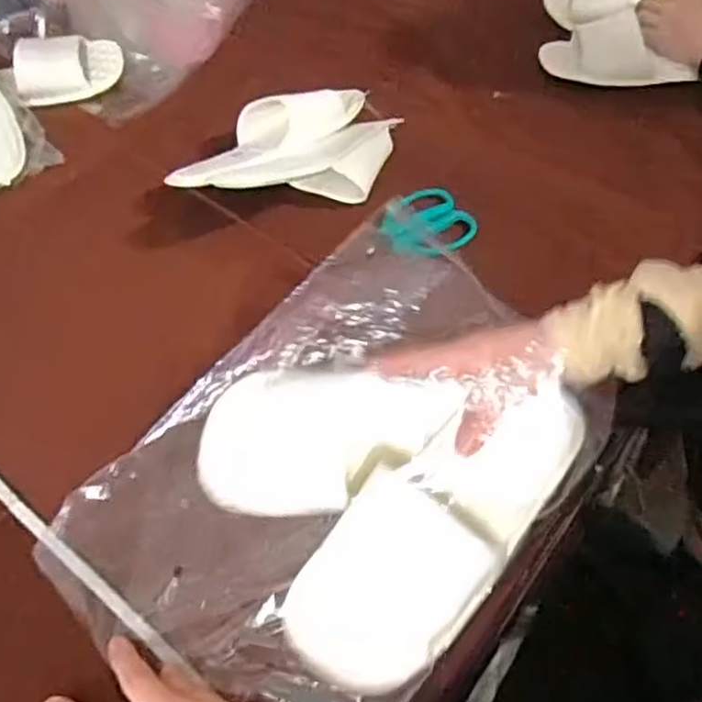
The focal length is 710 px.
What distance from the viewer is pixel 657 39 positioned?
789mm

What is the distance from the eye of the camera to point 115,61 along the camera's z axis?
889 mm

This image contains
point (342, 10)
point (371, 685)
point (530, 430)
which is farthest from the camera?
point (342, 10)

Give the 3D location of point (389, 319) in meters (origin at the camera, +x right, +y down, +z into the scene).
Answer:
(0.032, -0.025, 0.565)

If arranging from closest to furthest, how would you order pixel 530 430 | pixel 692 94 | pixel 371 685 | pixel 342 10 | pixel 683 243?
1. pixel 371 685
2. pixel 530 430
3. pixel 683 243
4. pixel 692 94
5. pixel 342 10

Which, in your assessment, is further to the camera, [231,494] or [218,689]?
[231,494]

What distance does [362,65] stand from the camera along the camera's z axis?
889 millimetres

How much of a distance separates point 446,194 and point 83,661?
49.7 cm

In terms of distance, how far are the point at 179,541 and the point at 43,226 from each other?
42.0 centimetres

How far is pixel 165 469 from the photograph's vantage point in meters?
0.546

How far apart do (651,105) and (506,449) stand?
0.508 m

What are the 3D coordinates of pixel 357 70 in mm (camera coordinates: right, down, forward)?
(9, -354, 883)

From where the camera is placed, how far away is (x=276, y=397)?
522 mm

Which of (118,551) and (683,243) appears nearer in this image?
(118,551)

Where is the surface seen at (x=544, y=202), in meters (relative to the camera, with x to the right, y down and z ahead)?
(0.200, -0.153, 0.711)

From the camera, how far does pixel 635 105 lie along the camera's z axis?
2.547 ft

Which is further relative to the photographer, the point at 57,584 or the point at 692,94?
the point at 692,94

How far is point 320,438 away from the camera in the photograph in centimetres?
51.5

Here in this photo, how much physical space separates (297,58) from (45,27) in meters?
0.386

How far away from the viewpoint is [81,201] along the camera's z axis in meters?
0.779

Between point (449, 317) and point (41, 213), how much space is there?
1.539ft

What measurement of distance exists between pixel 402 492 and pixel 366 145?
395 millimetres

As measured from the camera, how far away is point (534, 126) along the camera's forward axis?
2.499 ft
